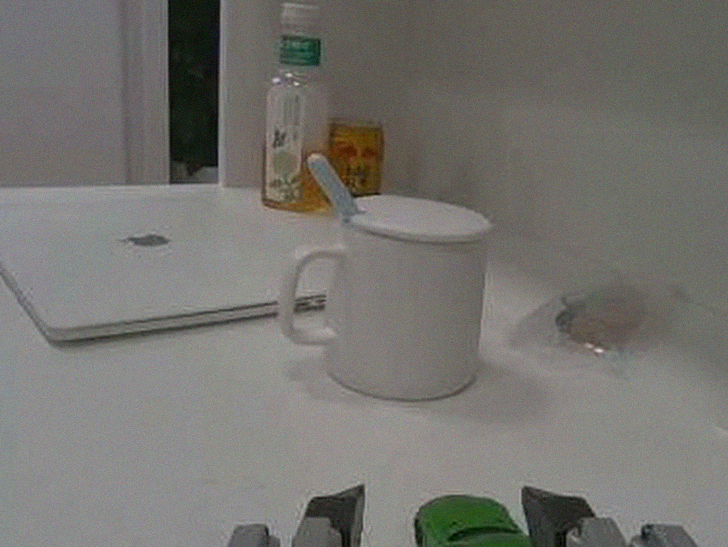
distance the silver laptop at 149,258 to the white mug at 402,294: 255mm
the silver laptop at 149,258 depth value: 578mm
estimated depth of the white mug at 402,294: 399mm
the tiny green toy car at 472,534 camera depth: 269mm
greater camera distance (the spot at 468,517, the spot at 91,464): the spot at 91,464
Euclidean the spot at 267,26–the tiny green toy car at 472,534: 724mm
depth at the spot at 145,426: 368mm
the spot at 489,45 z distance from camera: 838mm
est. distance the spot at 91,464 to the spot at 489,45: 657mm
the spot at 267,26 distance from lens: 874mm
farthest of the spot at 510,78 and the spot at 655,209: the spot at 510,78
